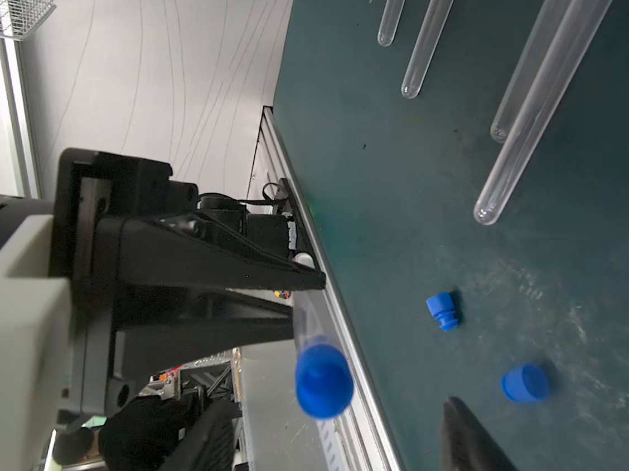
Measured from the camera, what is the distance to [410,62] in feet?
0.935

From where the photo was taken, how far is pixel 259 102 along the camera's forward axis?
68.7 cm

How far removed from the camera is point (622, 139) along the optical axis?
0.496 feet

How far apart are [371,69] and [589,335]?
0.269 meters

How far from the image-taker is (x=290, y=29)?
1.898ft

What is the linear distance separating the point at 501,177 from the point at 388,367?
0.560ft

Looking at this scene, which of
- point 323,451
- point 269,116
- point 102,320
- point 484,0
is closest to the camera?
point 102,320

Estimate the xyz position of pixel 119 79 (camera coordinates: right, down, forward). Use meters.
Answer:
(-0.316, -0.239, 0.611)

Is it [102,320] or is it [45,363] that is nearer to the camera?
[45,363]

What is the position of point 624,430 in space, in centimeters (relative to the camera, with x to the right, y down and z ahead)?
(12.6, 7.3, 15.2)

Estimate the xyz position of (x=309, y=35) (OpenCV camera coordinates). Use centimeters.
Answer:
(-0.5, -25.6, 49.8)

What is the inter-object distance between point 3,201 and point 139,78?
0.527 m

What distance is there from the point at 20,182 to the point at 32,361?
29.32 inches

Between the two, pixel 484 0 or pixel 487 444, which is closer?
pixel 487 444

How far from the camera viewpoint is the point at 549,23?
0.590 feet

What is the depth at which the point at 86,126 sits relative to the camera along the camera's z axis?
2.111 ft

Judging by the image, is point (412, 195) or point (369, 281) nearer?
point (412, 195)

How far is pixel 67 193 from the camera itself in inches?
5.59

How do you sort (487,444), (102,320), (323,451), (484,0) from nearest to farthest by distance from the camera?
(487,444)
(102,320)
(484,0)
(323,451)

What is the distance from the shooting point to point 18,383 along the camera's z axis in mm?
77

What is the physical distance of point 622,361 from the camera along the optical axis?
0.499 feet

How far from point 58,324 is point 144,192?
0.081 meters

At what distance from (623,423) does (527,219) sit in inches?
3.52
